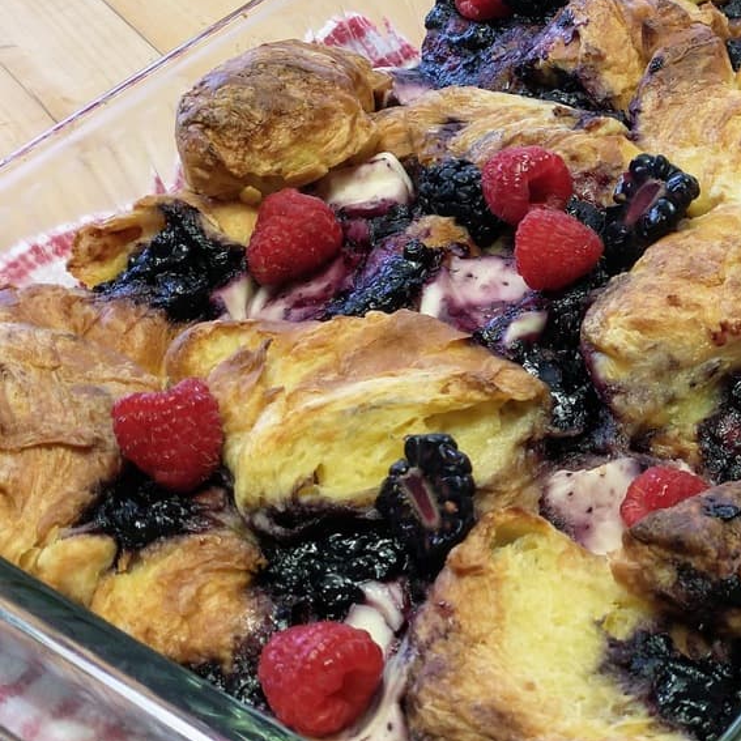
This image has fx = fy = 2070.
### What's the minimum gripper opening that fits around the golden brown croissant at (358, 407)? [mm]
37 millimeters

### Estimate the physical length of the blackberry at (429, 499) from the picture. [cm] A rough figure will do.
3 centimeters

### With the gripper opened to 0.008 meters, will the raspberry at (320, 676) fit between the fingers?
No

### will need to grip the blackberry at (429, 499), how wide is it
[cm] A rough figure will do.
2 centimeters

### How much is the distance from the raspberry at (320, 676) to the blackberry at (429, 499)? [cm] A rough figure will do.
4 centimeters

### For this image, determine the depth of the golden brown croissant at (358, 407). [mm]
400 millimeters

